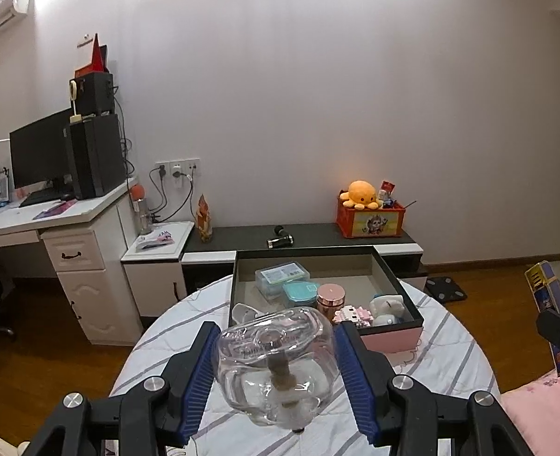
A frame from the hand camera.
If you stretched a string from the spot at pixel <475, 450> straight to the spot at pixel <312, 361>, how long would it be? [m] 0.08 m
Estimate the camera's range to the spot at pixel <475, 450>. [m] 0.04 m
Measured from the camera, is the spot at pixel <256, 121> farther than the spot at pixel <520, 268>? no
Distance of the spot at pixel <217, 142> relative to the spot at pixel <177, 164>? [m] 0.24 m
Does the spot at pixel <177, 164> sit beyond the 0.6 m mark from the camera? yes
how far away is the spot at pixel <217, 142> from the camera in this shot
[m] 1.40 m
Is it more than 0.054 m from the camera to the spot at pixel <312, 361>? yes
